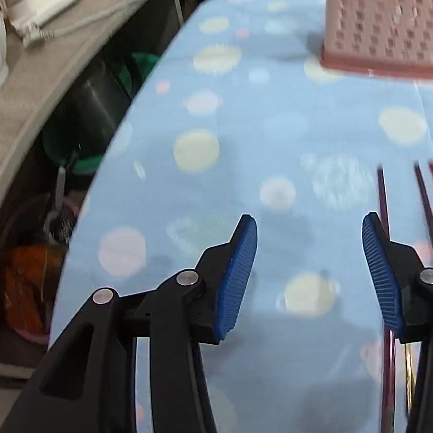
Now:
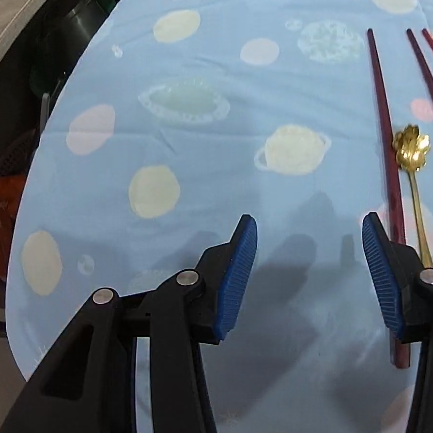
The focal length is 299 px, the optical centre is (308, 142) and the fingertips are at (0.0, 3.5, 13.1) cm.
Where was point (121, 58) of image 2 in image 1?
[144, 179]
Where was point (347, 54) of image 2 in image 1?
[358, 197]
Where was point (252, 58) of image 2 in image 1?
[271, 201]
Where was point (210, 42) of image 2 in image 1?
[230, 177]
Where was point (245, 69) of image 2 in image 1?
[265, 213]
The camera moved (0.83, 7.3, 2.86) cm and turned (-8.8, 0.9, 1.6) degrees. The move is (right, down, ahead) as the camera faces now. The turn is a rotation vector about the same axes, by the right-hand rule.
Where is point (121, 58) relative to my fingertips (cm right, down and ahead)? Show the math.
Match in image 1: (144, 179)
Lens distortion: too large to triangulate
Estimated depth ≈ 21.3 cm
Right of the camera ≈ -16.1 cm
Down from the camera ≈ -7.2 cm
Offset = (right, down, depth) − fingertips = (-16.1, -7.2, 21.3) − (0.0, 3.5, 13.1) = (-16.1, -10.7, 8.2) cm
Would the fingertips close on that exact spot? no
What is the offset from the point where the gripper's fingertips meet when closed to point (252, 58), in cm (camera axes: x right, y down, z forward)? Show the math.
Match in image 1: (271, 201)
Lens distortion: small
With the camera's turn undone = (271, 201) rotated by (8.8, -0.9, -1.6) degrees = (268, 155)
Disparity in y = 155 − 58 = 97 px
Pixels from centre = 155 − 142 = 13 px
Depth = (focal length × move down − pixels from centre × move ahead) ÷ disparity = (299 × 7.3 − 13 × 2.86) ÷ 97 = (2182.7 − 37.18) ÷ 97 = 2145.52 ÷ 97 = 22.1 cm
Right of the camera ≈ -4.3 cm
Down from the camera ≈ -6.4 cm
Offset = (right, down, depth) − fingertips = (-4.3, -6.4, 22.1) − (0.0, 3.5, 13.1) = (-4.3, -9.9, 9.0) cm
Would the fingertips close on that exact spot? no
